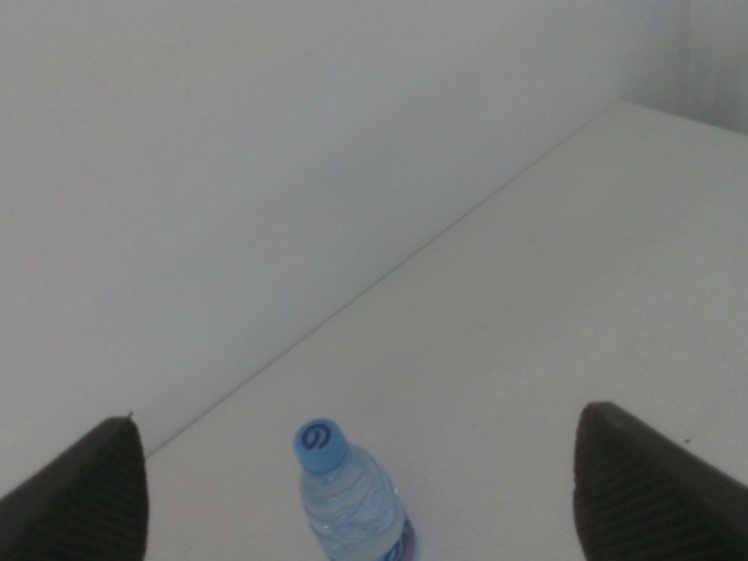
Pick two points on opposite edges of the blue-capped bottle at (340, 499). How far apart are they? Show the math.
Actual span: about 5.9 cm
Endpoints: (307, 513), (389, 479)
Span in pixels = sqrt((389 - 307)^2 + (513 - 479)^2) = 89 px
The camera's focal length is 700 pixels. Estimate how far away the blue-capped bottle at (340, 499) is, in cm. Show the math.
Depth = focal length * actual span / span in pixels = 700 * 5.9 / 89 = 46.4 cm
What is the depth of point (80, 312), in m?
0.58
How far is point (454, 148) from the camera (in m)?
0.75
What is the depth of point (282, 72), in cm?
59.0
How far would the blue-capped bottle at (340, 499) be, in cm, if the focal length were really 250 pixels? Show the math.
Depth = focal length * actual span / span in pixels = 250 * 5.9 / 89 = 16.6 cm
